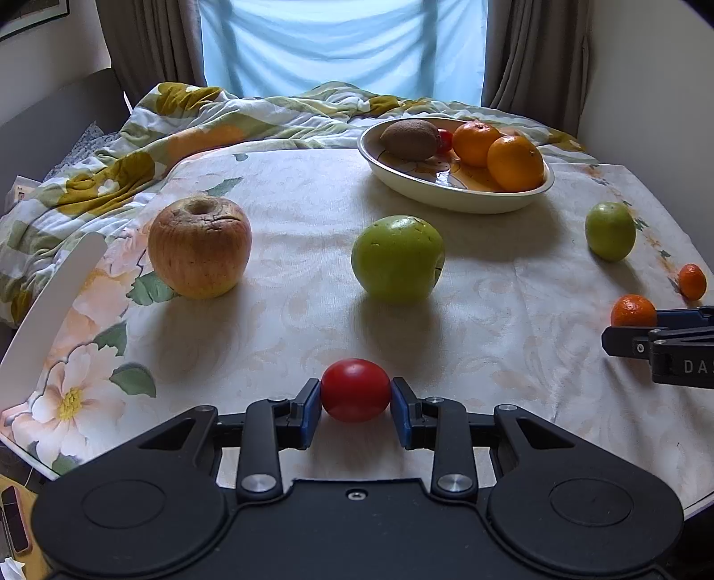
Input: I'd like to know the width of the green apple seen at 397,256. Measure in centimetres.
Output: 5.2 centimetres
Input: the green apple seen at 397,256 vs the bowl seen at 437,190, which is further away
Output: The bowl
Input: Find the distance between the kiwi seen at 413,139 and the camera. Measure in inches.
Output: 11.7 inches
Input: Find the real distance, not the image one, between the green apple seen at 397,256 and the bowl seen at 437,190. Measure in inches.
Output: 3.8 inches
